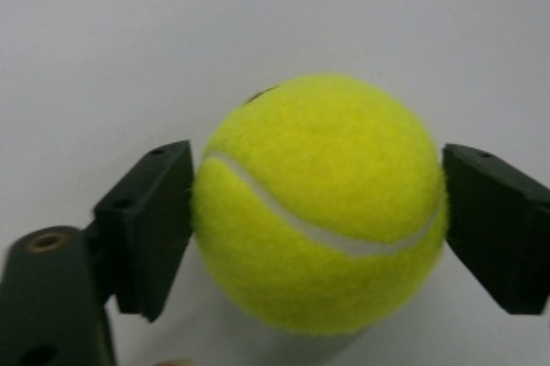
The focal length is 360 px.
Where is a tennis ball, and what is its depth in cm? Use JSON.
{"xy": [318, 202], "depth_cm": 7.9}
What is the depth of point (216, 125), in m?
0.137
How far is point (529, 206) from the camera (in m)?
0.075
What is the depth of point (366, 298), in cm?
8.5
